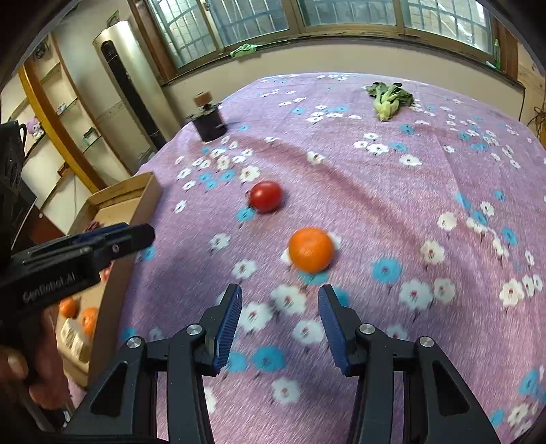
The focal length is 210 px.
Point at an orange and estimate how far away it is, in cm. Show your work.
Location: (311, 250)
Edges: (302, 228), (320, 272)
Apparent size = sqrt((320 - 302)^2 + (272 - 228)^2) = 48 px
True size: about 3.4 cm
Depth = focal length * true size / apparent size = 210 * 3.4 / 48 = 14.9 cm
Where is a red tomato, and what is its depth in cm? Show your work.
Location: (265, 196)
Edges: (247, 197), (283, 197)
Apparent size = 283 - 247 = 36 px
True size: about 3.3 cm
Depth = focal length * true size / apparent size = 210 * 3.3 / 36 = 19.2 cm
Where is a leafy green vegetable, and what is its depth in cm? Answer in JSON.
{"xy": [389, 97], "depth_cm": 26.2}
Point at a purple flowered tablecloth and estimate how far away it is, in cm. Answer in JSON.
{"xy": [392, 191], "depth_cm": 18.0}
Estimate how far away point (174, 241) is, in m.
0.22
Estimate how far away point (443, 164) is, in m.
0.18
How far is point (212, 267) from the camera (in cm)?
18.5
